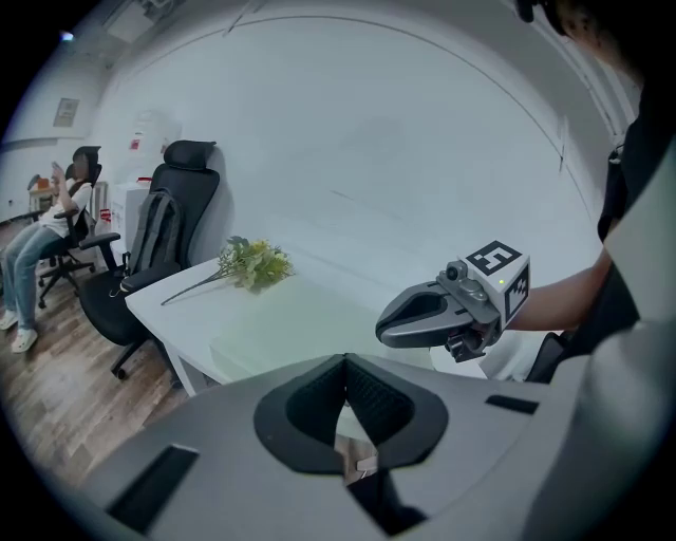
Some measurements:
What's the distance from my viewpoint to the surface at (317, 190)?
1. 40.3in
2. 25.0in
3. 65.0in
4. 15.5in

2. 25.0in

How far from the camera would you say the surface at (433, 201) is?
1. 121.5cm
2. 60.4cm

2. 60.4cm

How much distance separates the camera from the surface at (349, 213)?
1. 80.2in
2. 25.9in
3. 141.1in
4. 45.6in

2. 25.9in

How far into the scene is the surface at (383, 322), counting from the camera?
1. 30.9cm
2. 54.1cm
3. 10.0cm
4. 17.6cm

4. 17.6cm

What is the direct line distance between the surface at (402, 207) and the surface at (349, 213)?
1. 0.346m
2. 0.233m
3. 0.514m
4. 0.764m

2. 0.233m

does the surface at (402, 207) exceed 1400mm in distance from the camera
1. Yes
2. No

2. No

